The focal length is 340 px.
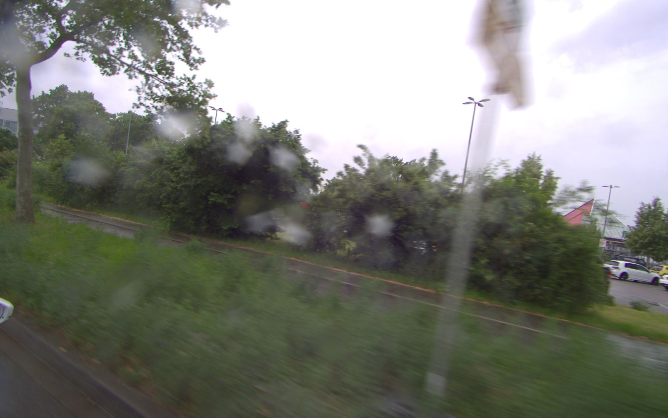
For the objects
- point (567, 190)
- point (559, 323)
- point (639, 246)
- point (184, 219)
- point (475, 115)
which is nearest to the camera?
point (475, 115)

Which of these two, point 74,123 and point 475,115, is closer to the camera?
point 475,115

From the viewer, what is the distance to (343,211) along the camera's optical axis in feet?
42.0

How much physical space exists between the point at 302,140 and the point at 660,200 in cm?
3293

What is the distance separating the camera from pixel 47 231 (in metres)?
8.19

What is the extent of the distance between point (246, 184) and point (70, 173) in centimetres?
1178

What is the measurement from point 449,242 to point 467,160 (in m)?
20.8

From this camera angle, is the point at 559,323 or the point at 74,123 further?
the point at 74,123

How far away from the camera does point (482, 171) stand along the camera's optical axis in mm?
10555

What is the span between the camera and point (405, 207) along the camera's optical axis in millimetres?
10221

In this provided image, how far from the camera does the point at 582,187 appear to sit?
24.8ft

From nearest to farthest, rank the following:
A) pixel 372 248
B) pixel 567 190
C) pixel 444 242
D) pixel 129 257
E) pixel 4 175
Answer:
pixel 129 257, pixel 567 190, pixel 444 242, pixel 372 248, pixel 4 175

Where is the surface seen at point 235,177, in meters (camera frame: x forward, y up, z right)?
(14.64, 1.68, -4.26)

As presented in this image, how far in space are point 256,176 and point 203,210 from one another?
104 inches

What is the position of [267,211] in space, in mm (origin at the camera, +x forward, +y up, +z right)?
(14227, 275, -2804)

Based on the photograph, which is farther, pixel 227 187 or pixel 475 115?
pixel 227 187

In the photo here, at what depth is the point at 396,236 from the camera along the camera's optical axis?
1140 cm

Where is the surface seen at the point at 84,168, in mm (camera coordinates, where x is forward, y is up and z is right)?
(18489, 2595, -13504)

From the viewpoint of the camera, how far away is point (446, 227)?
10.1 metres

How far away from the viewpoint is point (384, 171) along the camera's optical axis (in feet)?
35.2

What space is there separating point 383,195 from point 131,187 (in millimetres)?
14035

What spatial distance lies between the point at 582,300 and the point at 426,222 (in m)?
4.32

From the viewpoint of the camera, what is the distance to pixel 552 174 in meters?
15.8
